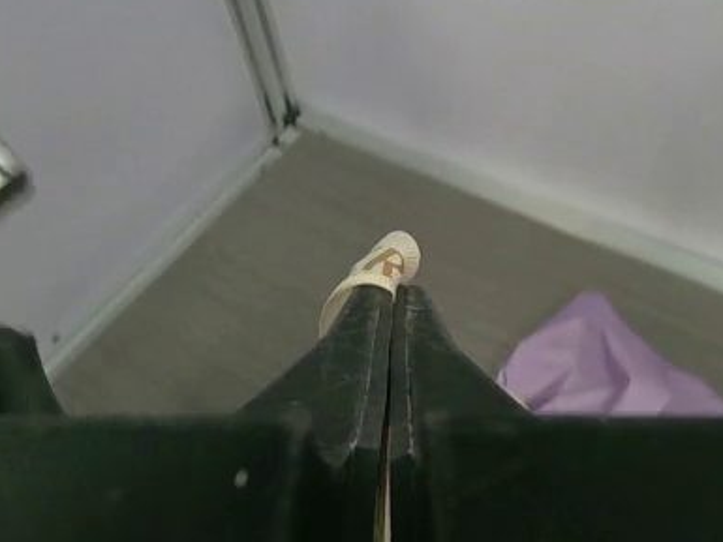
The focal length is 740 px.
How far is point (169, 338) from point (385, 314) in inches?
19.61

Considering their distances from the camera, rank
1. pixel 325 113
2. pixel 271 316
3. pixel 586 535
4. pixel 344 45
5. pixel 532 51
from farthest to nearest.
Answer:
1. pixel 325 113
2. pixel 344 45
3. pixel 271 316
4. pixel 532 51
5. pixel 586 535

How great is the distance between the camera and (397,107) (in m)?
0.674

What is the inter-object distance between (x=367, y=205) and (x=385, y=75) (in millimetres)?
119

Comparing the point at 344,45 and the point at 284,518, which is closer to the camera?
the point at 284,518

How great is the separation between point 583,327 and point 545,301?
4.00 inches

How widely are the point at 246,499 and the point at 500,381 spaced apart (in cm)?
45.1

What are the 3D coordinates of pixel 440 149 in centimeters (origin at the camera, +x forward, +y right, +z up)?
(67.4, 7.3, 11.4)

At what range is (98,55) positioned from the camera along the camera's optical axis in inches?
23.09

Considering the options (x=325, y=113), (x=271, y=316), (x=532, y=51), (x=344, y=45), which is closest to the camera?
(x=532, y=51)

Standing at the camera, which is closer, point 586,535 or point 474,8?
point 586,535

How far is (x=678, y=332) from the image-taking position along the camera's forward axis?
0.521m

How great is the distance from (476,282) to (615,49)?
0.668ft

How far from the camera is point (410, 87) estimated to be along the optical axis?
642 millimetres

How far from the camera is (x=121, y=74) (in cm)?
61.2

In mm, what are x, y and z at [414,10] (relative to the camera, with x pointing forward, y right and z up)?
(569, 42, 207)

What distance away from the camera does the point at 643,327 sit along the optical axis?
52.9 cm

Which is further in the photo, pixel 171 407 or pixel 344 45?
pixel 344 45

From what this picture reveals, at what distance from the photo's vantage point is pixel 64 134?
595 mm

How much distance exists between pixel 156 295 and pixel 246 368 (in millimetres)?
115

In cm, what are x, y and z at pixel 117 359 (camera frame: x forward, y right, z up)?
(59.2, -19.0, -6.8)

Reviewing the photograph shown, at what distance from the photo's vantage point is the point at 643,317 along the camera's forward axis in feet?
1.751

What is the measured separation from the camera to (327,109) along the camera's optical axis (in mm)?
745
